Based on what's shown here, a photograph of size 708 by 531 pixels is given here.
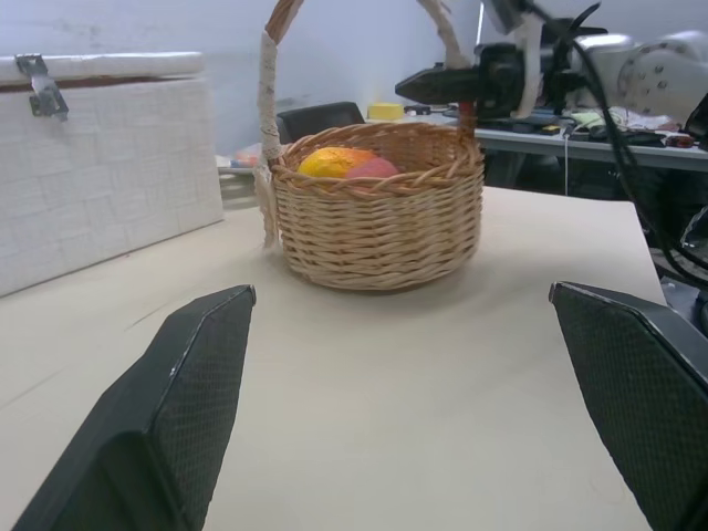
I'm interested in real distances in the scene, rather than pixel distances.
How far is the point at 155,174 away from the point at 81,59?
4.73 inches

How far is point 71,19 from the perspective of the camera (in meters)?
0.68

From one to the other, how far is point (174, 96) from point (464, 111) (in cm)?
29.4

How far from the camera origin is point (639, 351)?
0.07m

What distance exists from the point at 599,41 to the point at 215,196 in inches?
16.24

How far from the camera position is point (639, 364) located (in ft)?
0.23

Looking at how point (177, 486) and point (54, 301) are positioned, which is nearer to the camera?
point (177, 486)

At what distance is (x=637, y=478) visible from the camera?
7.2 cm

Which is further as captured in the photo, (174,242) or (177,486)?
(174,242)

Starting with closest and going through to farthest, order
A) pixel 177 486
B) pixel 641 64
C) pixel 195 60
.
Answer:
1. pixel 177 486
2. pixel 641 64
3. pixel 195 60

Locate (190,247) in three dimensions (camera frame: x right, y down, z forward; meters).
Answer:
(-0.181, -0.022, 0.487)

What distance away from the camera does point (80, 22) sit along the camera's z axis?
0.69m

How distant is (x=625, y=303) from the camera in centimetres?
7.8

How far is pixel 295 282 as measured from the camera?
40.6cm

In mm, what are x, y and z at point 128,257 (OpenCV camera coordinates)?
(-239, -11, 463)

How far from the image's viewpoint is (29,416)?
0.27 m

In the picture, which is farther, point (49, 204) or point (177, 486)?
point (49, 204)

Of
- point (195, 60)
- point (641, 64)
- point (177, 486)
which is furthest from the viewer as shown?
point (195, 60)

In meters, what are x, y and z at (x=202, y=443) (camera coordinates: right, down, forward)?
(-0.024, 0.028, 0.070)

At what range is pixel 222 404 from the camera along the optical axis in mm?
79

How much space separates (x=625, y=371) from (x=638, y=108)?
13.77 inches

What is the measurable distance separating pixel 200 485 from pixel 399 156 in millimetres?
467

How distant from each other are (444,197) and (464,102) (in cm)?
8.5
